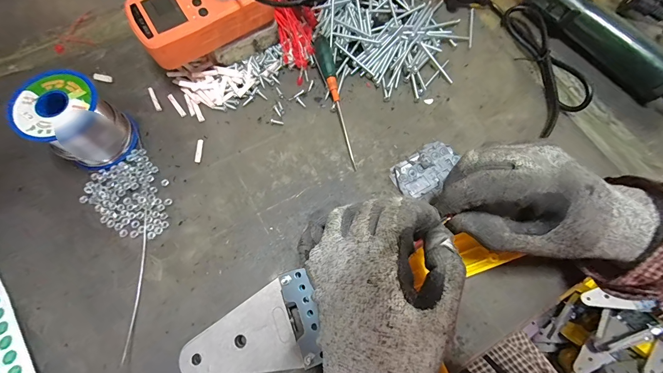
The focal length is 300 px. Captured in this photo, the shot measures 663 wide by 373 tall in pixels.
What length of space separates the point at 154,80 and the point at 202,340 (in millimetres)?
266

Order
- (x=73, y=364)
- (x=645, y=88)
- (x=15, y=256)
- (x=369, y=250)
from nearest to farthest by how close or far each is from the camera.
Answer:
1. (x=369, y=250)
2. (x=73, y=364)
3. (x=15, y=256)
4. (x=645, y=88)

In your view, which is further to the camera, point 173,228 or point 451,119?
point 451,119

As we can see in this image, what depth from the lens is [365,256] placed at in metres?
0.164

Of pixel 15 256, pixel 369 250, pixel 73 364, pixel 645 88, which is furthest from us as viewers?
pixel 645 88

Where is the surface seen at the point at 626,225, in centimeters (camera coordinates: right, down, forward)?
(19.2, 2.5, 19.7)

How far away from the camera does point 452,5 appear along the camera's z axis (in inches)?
14.54

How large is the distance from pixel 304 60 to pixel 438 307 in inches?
10.80

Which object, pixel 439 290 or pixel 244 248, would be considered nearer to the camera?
pixel 439 290

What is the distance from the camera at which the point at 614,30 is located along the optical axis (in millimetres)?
321

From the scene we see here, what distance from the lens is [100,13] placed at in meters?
0.359

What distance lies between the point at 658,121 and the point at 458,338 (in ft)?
1.087

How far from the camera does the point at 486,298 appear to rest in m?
0.266

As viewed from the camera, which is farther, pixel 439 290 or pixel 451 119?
pixel 451 119

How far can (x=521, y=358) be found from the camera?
388 mm

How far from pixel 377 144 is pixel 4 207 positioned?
13.91 inches

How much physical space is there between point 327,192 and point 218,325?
5.74 inches

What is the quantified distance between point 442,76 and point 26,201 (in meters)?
0.432

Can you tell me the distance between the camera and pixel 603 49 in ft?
1.102

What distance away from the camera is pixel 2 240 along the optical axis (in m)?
0.266

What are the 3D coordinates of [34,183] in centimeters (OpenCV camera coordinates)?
(-28.2, -0.3, 28.8)

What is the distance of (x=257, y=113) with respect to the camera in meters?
0.318

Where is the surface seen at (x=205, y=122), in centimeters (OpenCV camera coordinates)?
(-13.0, -6.6, 31.0)
